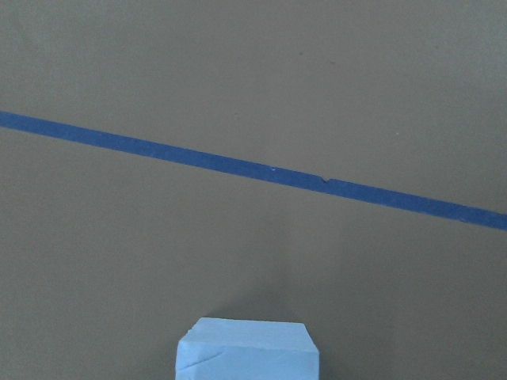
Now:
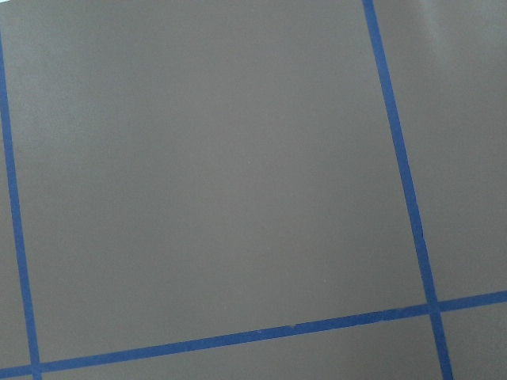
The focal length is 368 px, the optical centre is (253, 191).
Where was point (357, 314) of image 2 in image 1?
[437, 191]
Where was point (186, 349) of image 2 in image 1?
[156, 152]
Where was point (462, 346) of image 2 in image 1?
out of view
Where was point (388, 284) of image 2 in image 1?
[500, 164]
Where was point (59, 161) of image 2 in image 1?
out of view
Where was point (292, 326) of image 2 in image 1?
[331, 174]
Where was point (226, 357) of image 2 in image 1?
[211, 184]
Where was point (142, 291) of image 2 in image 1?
[126, 48]
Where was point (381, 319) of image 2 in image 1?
[472, 211]
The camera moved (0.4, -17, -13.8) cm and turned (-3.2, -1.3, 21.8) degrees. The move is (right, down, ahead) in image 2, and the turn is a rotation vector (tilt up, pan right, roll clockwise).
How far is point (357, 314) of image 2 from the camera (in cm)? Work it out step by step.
Match in image 1: (437, 191)
Lens distortion: small
Corrected for the turn = (437, 191) rotated by (3.2, 1.3, -21.8) degrees = (431, 100)
Disparity in y = 100 - 314 = -214 px
Pixels from centre = 100 - 191 = -91 px
Depth = (focal length * move down - pixels from centre * move ahead) / disparity = (368 * (-17) - (-91) * (-13.8)) / (-214) = (-6256 - 1255.8) / (-214) = -7511.8 / (-214) = 35.1 cm
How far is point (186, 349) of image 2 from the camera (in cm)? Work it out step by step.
Match in image 1: (156, 152)
Lens distortion: small
Corrected for the turn = (156, 152) rotated by (3.2, 1.3, -21.8) degrees = (153, 169)
Disparity in y = 169 - 349 = -180 px
Pixels from centre = 169 - 191 = -22 px
Depth = (focal length * move down - pixels from centre * move ahead) / disparity = (368 * (-17) - (-22) * (-13.8)) / (-180) = (-6256 - 303.6) / (-180) = -6559.6 / (-180) = 36.4 cm
